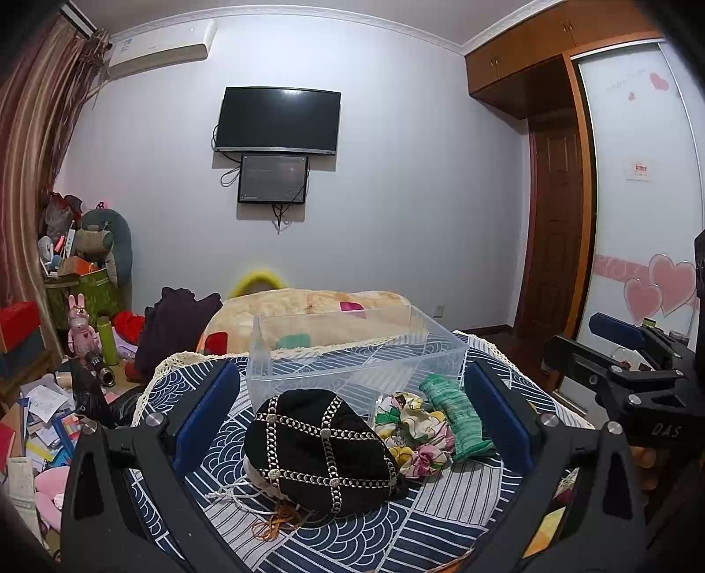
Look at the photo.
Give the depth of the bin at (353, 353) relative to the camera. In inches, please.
16.8 in
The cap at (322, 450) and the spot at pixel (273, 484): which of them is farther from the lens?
the cap at (322, 450)
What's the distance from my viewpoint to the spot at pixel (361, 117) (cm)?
149.5 cm
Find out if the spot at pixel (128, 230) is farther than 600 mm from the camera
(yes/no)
yes
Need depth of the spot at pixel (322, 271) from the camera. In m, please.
1.674 m
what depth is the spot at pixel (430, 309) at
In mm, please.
1956 mm
